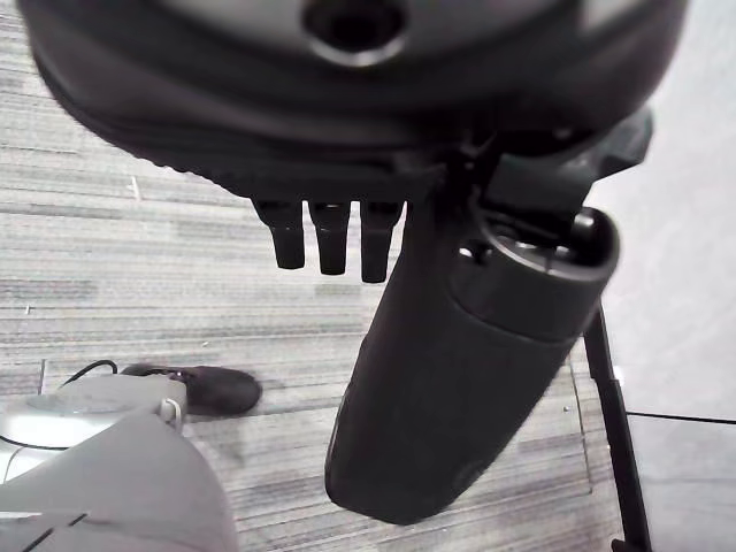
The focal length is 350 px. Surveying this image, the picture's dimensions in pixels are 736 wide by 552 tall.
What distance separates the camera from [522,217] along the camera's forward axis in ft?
0.196

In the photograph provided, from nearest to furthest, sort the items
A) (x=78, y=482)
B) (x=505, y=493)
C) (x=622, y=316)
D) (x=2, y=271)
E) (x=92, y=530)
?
(x=92, y=530)
(x=78, y=482)
(x=2, y=271)
(x=505, y=493)
(x=622, y=316)

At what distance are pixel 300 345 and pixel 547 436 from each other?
55.1cm

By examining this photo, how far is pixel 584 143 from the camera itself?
5.1cm

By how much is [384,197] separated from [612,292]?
0.906 meters

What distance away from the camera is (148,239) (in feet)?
1.870

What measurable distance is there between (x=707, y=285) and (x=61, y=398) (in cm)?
93.3

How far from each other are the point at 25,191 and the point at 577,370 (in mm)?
1099

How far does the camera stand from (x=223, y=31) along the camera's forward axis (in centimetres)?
4.0

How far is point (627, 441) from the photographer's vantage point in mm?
738

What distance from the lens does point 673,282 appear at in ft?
2.204

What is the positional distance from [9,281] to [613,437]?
3.771 ft

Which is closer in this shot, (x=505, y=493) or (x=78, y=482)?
(x=78, y=482)

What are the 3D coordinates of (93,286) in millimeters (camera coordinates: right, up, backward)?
(-417, 1, -528)

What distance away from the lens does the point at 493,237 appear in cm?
6.1

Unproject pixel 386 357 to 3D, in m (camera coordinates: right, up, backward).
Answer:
(0.005, -0.017, -0.086)

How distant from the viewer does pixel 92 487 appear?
156 millimetres

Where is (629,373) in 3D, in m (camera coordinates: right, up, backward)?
(0.570, -0.185, -0.745)

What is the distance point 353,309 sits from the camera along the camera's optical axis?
2.142ft

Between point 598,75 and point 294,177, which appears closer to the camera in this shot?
point 598,75

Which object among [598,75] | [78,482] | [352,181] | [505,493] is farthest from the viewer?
[505,493]

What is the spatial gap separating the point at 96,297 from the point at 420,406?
61.3cm
